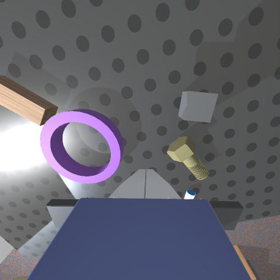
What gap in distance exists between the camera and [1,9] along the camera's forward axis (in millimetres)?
142

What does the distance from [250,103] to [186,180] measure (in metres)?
0.14

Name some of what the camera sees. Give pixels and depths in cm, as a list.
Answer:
- bolt (185,151): 14.5 cm
- block (197,106): 12.9 cm

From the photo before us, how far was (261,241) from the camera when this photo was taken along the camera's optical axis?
1431 millimetres

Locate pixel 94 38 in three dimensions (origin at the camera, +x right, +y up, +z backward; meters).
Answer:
(-0.047, 0.108, -0.142)

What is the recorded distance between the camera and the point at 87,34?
0.14 m

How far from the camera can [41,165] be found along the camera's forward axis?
20.4 cm

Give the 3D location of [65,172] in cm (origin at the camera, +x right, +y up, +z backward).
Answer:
(-10.0, -4.5, -17.6)

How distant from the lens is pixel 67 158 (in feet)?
0.62

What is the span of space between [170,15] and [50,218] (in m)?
0.36

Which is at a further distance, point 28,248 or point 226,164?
point 28,248

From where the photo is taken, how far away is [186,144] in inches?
5.64

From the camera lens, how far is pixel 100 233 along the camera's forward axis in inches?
2.08

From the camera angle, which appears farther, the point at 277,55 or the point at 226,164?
the point at 226,164

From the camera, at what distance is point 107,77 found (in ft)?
0.51

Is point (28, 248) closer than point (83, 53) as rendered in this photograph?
No

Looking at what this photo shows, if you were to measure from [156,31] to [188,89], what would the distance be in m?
0.07

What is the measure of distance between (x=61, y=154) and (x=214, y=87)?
0.720 ft
